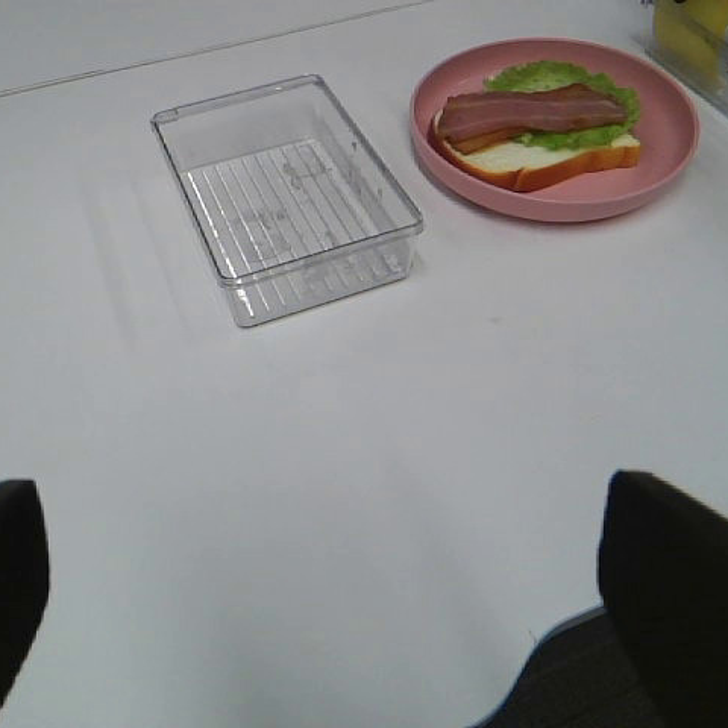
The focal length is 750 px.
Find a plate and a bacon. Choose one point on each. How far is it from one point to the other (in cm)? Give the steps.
Plate: at (595, 196), depth ≈ 54.0 cm
Bacon: at (492, 114), depth ≈ 55.7 cm
Gap in the image plane ≈ 9.5 cm
Depth gap = 55.7 − 54.0 = 1.7 cm
Total distance = √(gap in the image plane² + depth gap²) = √(9.5² + 1.7²) = 9.7 cm
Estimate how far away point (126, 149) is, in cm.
60.5
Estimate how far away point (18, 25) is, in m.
0.743
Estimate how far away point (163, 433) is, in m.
0.427
